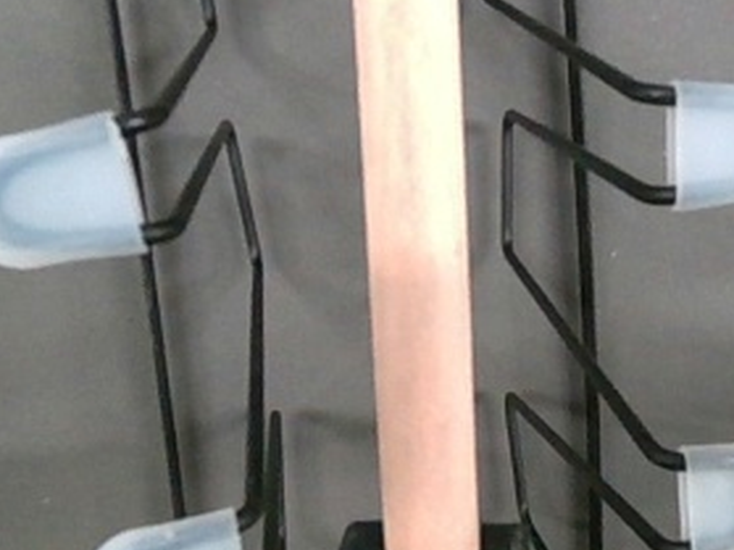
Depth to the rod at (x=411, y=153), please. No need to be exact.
The estimated depth of the rod at (x=411, y=153) from the camera is 5 in.

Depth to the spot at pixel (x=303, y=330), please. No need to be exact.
The camera sees the spot at pixel (x=303, y=330) at a depth of 13 in.

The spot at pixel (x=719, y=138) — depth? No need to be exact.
The distance between the camera and the spot at pixel (x=719, y=138) comes out to 6 in.

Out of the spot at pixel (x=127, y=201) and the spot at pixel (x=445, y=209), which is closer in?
Out of the spot at pixel (x=127, y=201) and the spot at pixel (x=445, y=209), closest to the camera is the spot at pixel (x=445, y=209).

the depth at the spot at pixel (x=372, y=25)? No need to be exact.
By my estimate, the spot at pixel (x=372, y=25) is 5 in from the camera.

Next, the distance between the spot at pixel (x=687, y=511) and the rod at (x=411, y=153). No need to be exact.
The distance of the spot at pixel (x=687, y=511) from the rod at (x=411, y=153) is about 4 in.

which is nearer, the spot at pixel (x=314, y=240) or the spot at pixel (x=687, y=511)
Looking at the spot at pixel (x=314, y=240) and the spot at pixel (x=687, y=511), the camera sits closer to the spot at pixel (x=687, y=511).

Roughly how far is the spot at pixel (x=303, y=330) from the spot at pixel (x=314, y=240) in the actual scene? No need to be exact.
A straight line from the spot at pixel (x=303, y=330) to the spot at pixel (x=314, y=240) would be 1 in long.

